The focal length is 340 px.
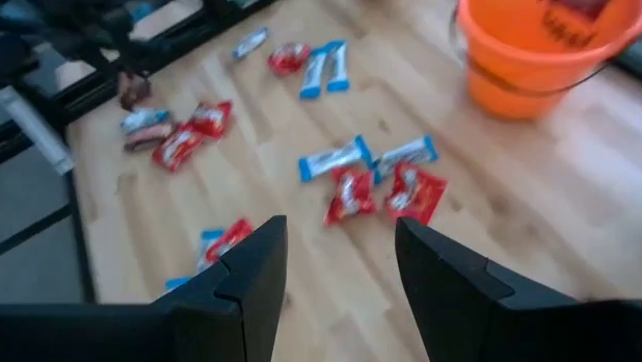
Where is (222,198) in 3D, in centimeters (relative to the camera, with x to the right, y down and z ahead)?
(-13.7, 2.4, 47.2)

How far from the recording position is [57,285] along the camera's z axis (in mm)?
465

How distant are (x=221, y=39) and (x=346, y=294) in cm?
51.5

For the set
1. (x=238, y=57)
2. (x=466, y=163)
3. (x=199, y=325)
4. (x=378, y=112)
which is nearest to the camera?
(x=199, y=325)

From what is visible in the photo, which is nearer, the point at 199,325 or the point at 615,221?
the point at 199,325

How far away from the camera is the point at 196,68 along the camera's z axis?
0.610m

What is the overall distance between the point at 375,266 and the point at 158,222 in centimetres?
30.9

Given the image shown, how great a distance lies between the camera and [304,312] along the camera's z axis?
38.1cm

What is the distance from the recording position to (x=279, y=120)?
0.511 meters

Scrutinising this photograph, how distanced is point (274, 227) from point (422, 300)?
4.4cm

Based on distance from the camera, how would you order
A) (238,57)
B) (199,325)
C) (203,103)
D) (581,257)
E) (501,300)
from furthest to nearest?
(238,57) > (203,103) > (581,257) > (501,300) > (199,325)

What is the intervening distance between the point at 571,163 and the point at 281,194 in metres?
0.352

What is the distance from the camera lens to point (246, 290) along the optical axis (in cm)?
6.2

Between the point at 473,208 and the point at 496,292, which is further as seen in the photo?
the point at 473,208

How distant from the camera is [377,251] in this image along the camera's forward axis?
1.292 feet

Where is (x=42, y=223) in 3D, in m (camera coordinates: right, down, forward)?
(-0.439, 0.066, 0.523)

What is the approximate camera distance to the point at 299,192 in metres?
0.449

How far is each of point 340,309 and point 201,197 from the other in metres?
0.250

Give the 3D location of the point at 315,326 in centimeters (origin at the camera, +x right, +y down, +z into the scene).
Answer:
(-0.6, 15.9, 37.2)

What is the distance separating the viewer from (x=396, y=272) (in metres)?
0.379

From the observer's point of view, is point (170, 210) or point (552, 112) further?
point (170, 210)

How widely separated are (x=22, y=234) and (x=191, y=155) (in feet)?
0.967

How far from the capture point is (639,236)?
34.3 cm
